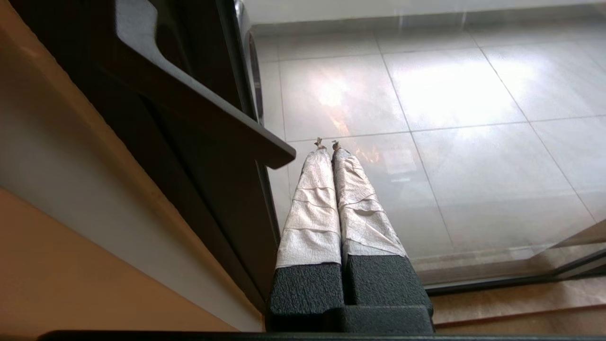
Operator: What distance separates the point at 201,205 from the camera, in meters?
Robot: 0.310
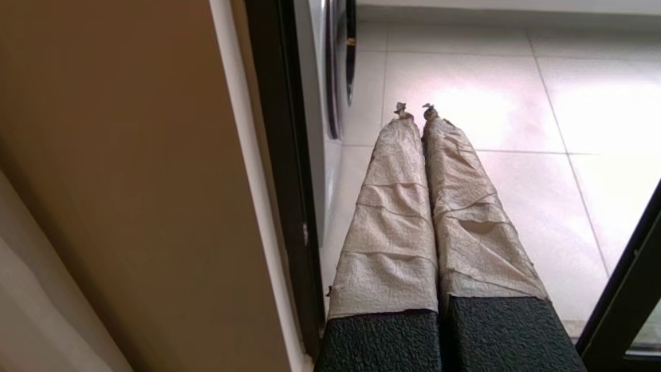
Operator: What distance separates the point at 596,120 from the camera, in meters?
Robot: 1.730
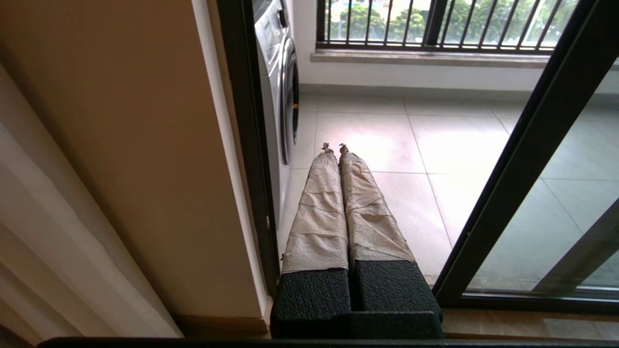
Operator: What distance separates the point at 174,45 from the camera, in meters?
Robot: 0.421
